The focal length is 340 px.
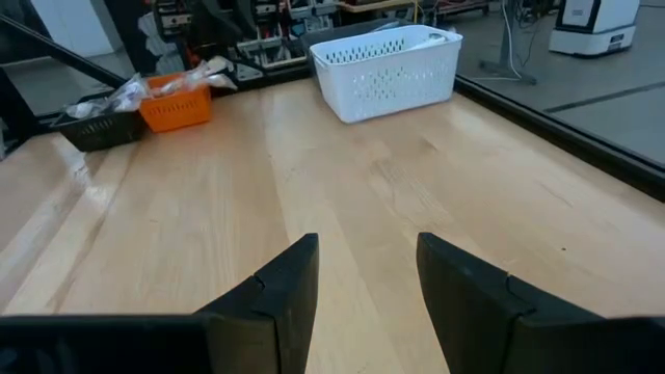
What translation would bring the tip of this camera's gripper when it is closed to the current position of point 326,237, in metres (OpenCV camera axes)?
(-0.017, 0.024, 0.181)

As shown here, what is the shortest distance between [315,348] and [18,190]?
0.479 meters

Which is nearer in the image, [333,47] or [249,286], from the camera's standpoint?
[249,286]

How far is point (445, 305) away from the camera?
84 mm

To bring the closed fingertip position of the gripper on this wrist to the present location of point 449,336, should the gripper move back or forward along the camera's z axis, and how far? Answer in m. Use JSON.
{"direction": "back", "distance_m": 0.027}

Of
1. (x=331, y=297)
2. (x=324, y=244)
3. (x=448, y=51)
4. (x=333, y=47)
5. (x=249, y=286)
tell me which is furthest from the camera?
(x=333, y=47)

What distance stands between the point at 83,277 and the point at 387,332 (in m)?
0.262

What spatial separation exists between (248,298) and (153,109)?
54.3 centimetres

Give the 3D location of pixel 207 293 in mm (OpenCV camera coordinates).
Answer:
(-98, 81, 256)

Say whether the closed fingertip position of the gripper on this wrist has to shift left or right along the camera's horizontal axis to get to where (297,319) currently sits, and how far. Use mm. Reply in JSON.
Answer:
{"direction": "left", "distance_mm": 19}

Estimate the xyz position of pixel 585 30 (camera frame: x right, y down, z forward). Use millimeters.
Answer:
(2168, -1359, 2861)

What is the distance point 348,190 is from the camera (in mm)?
343

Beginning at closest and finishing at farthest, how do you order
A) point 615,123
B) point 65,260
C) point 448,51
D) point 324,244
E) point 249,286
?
point 249,286 < point 324,244 < point 65,260 < point 448,51 < point 615,123

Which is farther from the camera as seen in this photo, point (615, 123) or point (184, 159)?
point (615, 123)

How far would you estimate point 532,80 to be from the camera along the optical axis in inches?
107.33

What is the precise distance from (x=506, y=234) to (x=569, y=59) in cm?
358.9

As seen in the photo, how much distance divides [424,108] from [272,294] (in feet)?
1.517

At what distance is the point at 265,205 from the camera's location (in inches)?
13.42

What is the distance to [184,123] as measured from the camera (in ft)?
1.781

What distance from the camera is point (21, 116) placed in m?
0.593

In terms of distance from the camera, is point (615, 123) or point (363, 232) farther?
point (615, 123)

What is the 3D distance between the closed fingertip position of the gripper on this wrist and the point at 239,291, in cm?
5.2

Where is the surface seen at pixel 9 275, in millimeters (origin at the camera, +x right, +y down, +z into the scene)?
(-295, 80, 302)

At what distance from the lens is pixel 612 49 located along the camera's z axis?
2.945 metres

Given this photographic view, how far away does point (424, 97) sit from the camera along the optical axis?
0.474 meters

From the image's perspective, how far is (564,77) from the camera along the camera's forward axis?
268.9 centimetres

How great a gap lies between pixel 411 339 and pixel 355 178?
0.188 m
